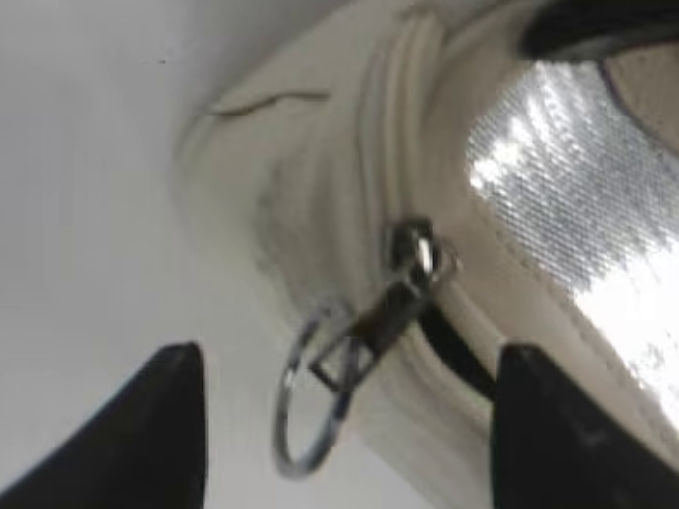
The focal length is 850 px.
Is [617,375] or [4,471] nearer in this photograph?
[617,375]

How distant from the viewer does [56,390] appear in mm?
244

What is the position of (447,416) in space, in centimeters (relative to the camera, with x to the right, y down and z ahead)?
(1.7, 2.6, 14.0)

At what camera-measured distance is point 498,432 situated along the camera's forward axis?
118 mm

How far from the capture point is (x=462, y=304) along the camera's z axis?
0.13 metres

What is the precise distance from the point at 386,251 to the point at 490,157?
2.9 centimetres

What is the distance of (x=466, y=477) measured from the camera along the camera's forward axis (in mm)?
154

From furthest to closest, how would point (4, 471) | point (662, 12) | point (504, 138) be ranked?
point (4, 471)
point (504, 138)
point (662, 12)

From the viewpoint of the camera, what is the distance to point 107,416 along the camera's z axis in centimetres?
9.7

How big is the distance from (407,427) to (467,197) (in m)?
0.04

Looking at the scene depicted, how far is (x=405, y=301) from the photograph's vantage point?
128 mm

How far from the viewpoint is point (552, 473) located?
0.10m

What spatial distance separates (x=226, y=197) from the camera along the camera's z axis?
26.5 centimetres

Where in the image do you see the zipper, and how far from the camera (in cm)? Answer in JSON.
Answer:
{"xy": [385, 156], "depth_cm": 12.6}

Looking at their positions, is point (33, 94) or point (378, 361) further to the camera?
point (33, 94)

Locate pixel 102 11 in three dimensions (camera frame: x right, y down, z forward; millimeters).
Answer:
(-73, -75, 256)

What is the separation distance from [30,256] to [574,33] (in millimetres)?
172

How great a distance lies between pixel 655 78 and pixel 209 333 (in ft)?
0.51

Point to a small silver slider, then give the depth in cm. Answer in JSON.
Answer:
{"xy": [414, 259], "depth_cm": 12.6}
